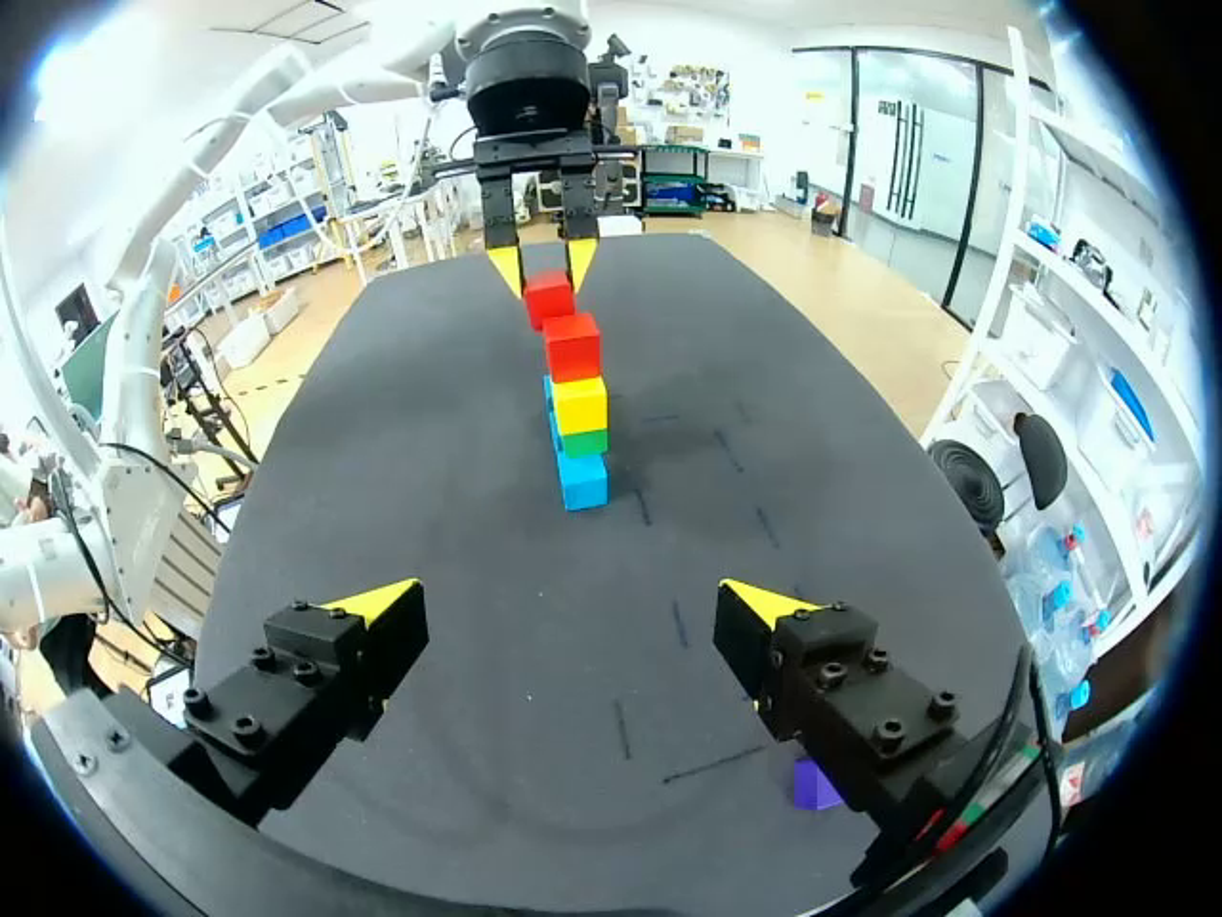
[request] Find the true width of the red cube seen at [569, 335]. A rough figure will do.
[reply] 3 centimeters
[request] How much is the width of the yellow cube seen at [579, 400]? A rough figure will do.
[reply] 3 centimeters
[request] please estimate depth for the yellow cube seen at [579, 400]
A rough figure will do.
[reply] 23 centimeters
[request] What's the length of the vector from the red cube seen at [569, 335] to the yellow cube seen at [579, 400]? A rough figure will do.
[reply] 4 centimeters
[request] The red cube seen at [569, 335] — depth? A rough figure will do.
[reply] 22 centimeters
